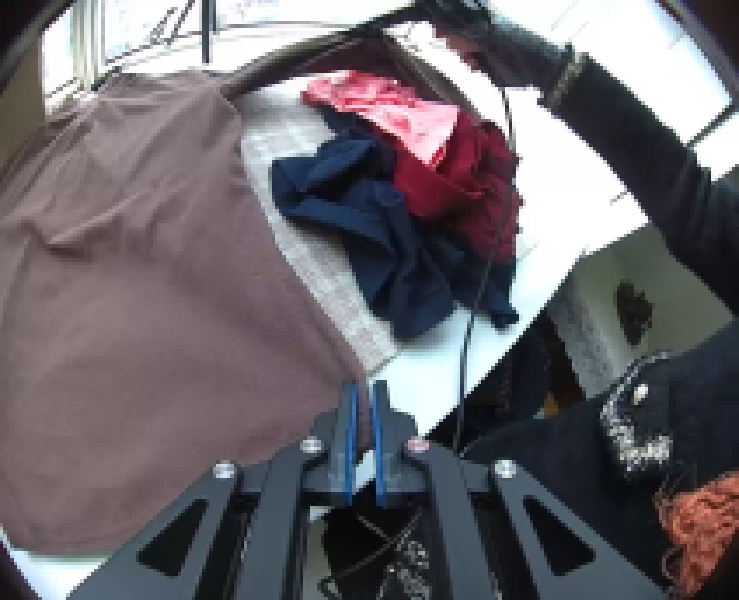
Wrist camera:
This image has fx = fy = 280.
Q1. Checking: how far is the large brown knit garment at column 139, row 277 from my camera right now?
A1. 16.1cm.

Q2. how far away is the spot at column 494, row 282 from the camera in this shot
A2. 26.9cm.

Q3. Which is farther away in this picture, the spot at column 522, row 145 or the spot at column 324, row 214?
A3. The spot at column 522, row 145.

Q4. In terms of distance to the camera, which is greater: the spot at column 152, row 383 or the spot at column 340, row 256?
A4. The spot at column 340, row 256.

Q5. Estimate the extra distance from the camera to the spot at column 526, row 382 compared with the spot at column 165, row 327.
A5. 53.2cm.

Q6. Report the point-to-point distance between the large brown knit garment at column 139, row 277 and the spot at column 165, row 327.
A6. 4.7cm.

